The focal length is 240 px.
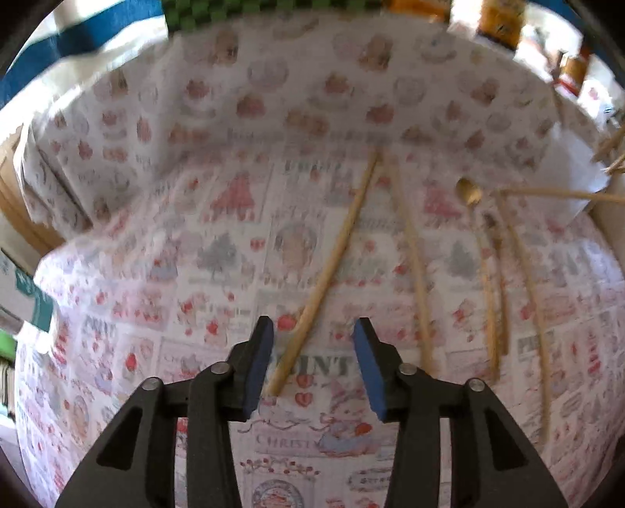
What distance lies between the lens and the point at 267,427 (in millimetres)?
102

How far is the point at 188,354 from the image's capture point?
12.3cm

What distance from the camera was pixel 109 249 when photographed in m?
0.18

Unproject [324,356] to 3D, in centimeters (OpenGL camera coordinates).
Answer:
(0.7, -5.2, -12.2)

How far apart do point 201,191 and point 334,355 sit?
0.18 metres

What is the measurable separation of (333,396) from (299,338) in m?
0.04

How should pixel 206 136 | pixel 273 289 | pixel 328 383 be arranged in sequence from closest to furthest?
1. pixel 328 383
2. pixel 273 289
3. pixel 206 136

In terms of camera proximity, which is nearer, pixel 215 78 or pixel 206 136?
pixel 215 78

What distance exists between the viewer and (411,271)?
0.15 m

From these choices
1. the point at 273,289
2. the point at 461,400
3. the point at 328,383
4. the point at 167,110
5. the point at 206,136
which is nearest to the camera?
the point at 461,400

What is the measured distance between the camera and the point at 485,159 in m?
0.22

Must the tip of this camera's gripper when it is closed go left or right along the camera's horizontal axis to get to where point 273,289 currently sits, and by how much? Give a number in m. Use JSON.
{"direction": "left", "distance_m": 0.023}

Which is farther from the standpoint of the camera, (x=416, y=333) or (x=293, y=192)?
(x=293, y=192)

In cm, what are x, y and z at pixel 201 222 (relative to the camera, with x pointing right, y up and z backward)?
(-8.8, 3.1, -17.6)

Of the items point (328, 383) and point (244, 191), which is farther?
point (244, 191)

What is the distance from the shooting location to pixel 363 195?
18.4 cm

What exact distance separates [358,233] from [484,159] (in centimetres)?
22.2

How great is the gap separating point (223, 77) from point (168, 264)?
172 mm

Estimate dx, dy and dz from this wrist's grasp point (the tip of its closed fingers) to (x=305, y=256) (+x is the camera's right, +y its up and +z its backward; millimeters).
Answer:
(-3, 38, -26)

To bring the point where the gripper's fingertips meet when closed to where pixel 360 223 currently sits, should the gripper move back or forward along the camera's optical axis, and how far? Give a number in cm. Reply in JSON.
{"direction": "forward", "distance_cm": 3.9}

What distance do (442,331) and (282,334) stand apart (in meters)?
0.10

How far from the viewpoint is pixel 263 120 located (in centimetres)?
21.0

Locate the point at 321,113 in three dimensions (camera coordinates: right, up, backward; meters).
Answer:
(0.010, 0.146, -0.206)

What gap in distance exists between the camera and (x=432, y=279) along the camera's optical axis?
14.4cm

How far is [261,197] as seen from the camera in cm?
18.7

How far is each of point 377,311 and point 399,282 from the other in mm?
25

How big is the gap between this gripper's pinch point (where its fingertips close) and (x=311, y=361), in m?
0.02
